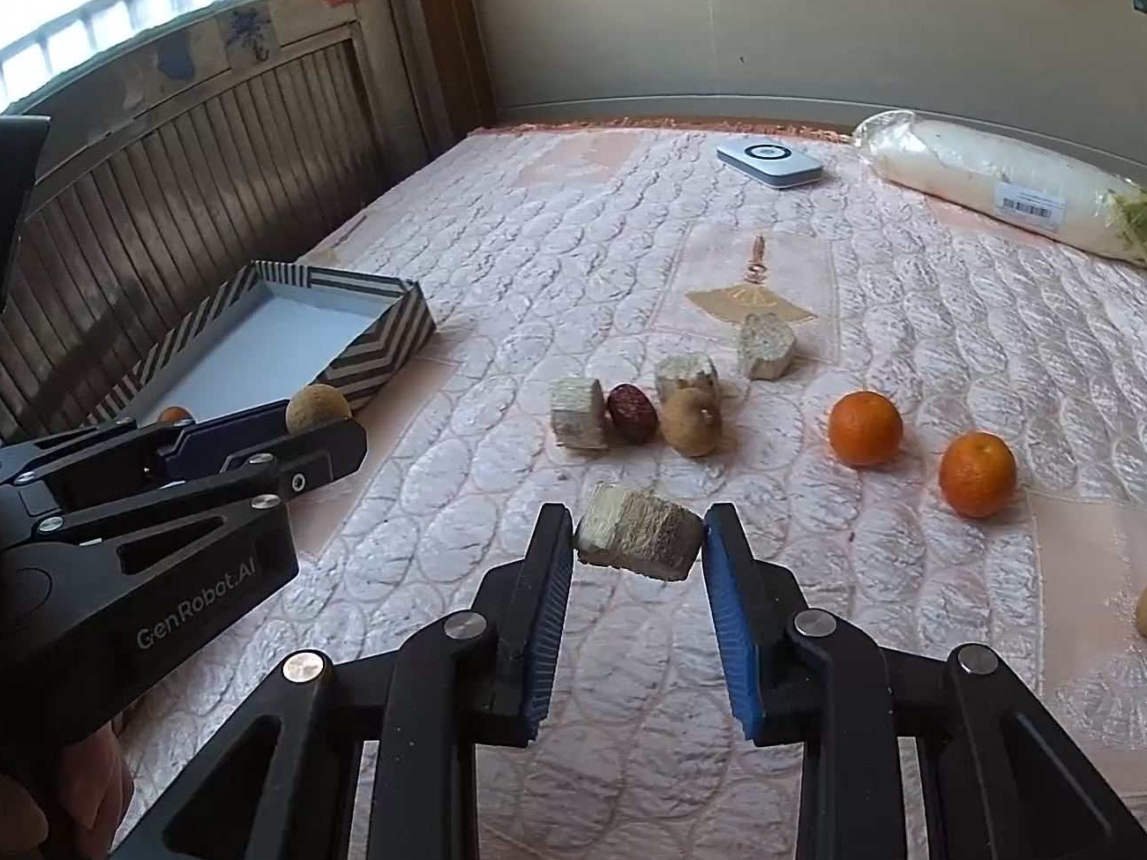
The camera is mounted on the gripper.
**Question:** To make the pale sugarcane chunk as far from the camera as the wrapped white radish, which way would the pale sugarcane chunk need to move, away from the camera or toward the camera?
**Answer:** away from the camera

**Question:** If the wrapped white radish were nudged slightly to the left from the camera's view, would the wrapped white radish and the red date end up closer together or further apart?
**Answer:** closer together

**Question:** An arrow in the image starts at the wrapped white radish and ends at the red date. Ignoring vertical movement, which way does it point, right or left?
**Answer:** left

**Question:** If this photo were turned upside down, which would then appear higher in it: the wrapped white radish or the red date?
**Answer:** the red date

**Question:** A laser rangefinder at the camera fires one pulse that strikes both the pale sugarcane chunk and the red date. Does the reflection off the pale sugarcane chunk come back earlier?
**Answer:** yes

